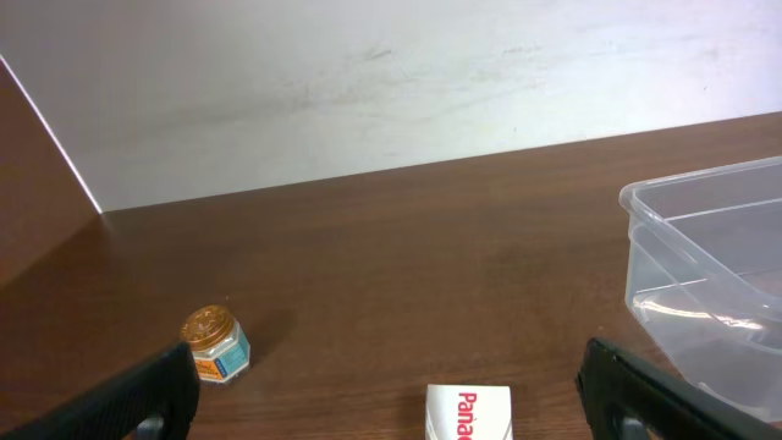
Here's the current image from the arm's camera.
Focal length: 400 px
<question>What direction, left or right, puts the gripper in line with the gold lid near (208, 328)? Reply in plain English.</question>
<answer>Compared with the jaws, the gold lid near (208, 328) is off to the left.</answer>
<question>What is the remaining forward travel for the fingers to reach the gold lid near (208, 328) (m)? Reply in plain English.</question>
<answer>Along the gripper's pointing direction, the gold lid near (208, 328) lies ahead of the fingertips by 0.156 m.</answer>
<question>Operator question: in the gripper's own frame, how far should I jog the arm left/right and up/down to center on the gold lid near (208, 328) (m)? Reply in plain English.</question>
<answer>The sideways and vertical offset from the gripper's axis to the gold lid near (208, 328) is 0.136 m to the left and 0.127 m down.</answer>
